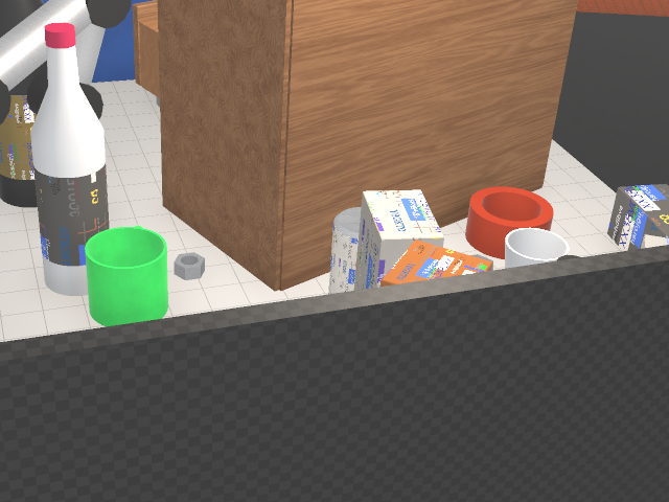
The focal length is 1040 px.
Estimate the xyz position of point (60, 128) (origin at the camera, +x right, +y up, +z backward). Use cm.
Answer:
(-28.3, 12.7, -107.5)

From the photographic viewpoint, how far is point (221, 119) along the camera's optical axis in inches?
46.81

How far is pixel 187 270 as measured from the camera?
3.970 ft

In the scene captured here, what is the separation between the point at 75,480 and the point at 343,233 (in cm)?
46.3

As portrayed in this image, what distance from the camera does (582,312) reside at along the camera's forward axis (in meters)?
0.798

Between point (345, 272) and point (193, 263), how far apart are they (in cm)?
21.4

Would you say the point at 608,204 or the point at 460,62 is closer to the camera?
the point at 460,62

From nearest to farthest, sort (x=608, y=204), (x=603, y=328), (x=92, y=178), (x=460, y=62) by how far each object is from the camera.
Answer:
(x=603, y=328), (x=92, y=178), (x=460, y=62), (x=608, y=204)

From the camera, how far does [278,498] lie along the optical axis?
79.0cm

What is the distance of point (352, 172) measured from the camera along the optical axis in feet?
3.936

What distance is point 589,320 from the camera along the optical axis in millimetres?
805

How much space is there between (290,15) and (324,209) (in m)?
0.247

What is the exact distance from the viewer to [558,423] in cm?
85.7

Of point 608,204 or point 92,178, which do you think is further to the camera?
point 608,204

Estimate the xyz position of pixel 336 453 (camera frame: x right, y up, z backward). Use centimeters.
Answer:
(0.1, -15.3, -78.6)

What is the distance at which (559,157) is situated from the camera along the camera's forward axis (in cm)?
156.6

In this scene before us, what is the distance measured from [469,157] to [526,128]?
10.7 cm

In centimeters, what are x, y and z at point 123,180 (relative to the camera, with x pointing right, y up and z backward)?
(-28.6, 9.6, -141.6)

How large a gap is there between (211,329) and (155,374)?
4.8cm

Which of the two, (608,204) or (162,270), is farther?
(608,204)

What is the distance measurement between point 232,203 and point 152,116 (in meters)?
0.432

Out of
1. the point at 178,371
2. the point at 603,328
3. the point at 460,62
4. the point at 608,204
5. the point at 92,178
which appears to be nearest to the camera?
the point at 178,371

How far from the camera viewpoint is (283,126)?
1102 millimetres
